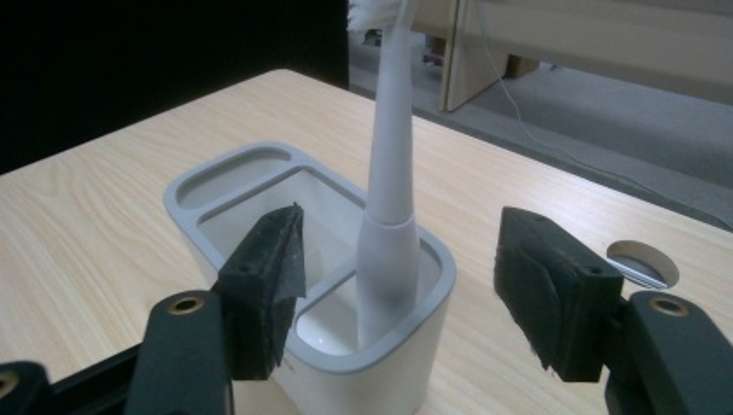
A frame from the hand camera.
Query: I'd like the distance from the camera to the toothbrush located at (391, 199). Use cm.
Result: 11.5
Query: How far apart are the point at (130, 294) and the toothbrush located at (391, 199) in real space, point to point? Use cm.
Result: 25.8
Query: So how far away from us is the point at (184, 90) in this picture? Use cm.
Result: 79.3
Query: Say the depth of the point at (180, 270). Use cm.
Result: 29.8
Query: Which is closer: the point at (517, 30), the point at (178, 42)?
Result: point at (178, 42)
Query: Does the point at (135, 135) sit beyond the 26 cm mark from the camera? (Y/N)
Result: Y
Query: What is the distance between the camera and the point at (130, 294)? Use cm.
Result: 28.1
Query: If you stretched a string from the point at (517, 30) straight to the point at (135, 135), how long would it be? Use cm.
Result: 158.6
